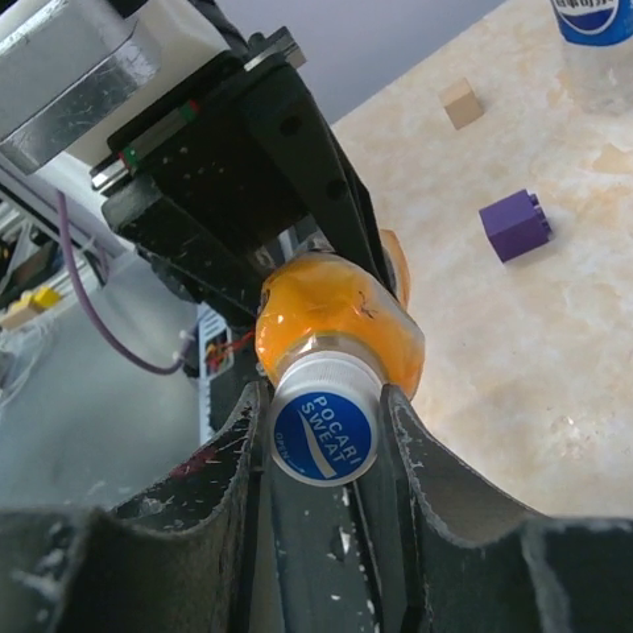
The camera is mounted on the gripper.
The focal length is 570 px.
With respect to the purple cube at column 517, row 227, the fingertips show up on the left side of the frame.
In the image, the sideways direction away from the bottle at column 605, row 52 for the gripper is left.
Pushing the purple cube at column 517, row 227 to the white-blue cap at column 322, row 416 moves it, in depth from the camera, closer
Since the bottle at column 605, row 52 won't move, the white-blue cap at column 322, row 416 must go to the right in the image to meet it.
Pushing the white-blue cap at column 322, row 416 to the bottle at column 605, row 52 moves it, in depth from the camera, farther
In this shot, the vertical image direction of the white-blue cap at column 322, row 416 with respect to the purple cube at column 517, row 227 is down.
